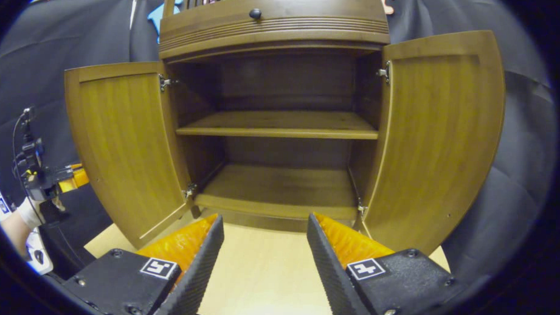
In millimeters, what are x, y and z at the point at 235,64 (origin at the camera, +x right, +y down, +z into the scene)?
(-177, -422, 683)

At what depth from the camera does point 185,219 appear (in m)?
0.641

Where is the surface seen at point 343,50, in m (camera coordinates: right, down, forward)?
(0.152, -0.274, 0.366)

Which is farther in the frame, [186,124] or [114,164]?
[186,124]

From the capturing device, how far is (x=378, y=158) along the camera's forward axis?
1.367ft

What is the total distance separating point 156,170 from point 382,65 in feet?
2.058

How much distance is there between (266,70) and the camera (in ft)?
2.254

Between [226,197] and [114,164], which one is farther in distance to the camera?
[226,197]

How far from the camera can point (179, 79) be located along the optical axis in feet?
1.525

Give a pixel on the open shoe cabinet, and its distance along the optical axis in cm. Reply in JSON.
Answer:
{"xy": [273, 24], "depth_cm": 31.7}

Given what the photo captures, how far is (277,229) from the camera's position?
2.038 feet

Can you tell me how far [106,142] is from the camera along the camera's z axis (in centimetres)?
28.6

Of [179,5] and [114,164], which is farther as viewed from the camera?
[179,5]

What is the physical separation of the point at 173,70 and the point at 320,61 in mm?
525

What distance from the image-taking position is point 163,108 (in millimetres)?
427

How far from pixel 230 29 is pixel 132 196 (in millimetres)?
508

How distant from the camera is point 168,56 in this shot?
1.209ft

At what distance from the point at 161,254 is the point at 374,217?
0.471 m
